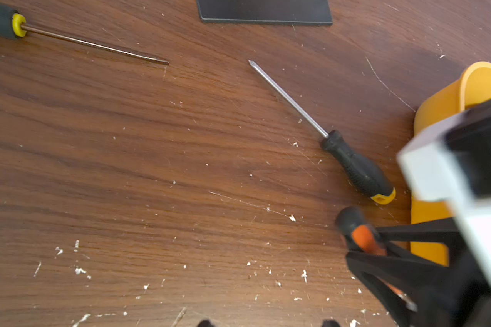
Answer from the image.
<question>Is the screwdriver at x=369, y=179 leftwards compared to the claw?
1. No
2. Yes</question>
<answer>1. No</answer>
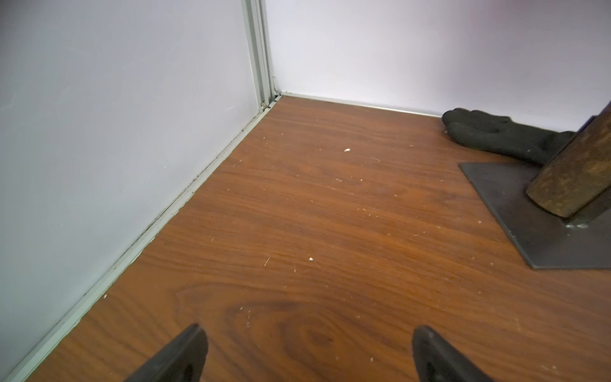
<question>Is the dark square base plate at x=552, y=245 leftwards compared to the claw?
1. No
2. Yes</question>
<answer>1. No</answer>
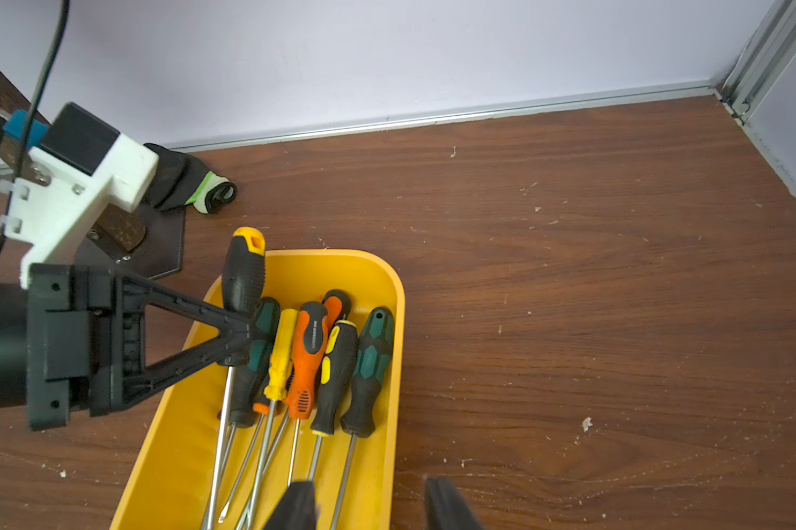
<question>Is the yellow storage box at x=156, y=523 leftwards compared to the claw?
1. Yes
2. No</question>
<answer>1. Yes</answer>
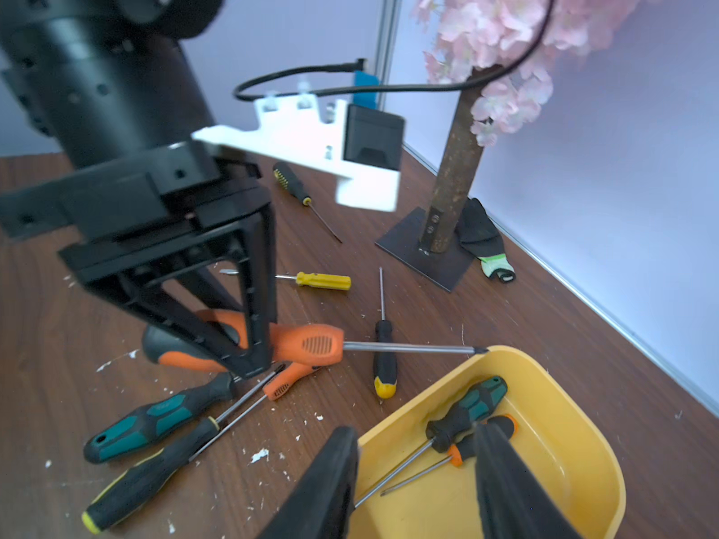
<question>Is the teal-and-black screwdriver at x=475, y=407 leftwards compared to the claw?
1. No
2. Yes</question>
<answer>1. No</answer>
